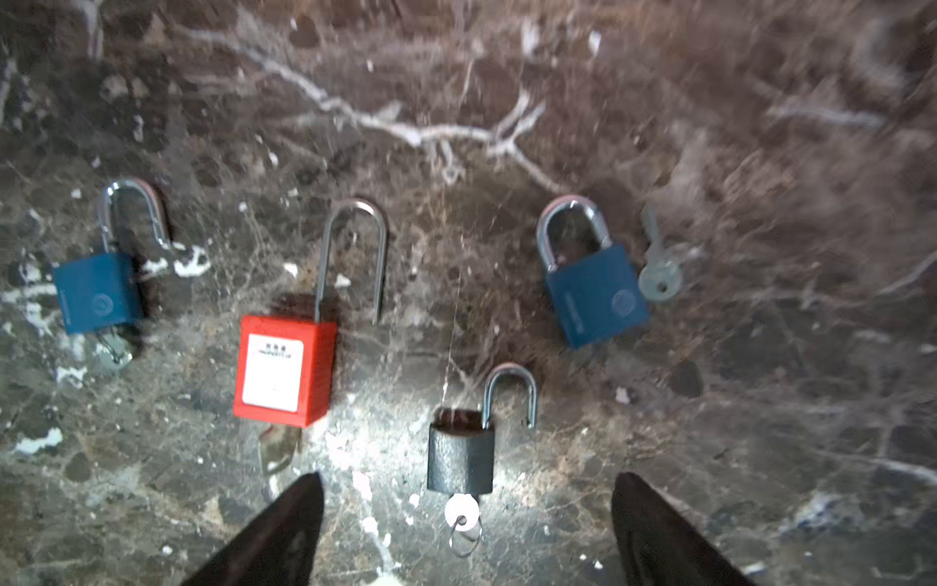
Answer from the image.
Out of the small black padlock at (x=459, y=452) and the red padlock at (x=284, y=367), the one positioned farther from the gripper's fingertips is the red padlock.
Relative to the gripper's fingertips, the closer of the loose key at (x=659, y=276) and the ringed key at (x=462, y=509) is the ringed key.
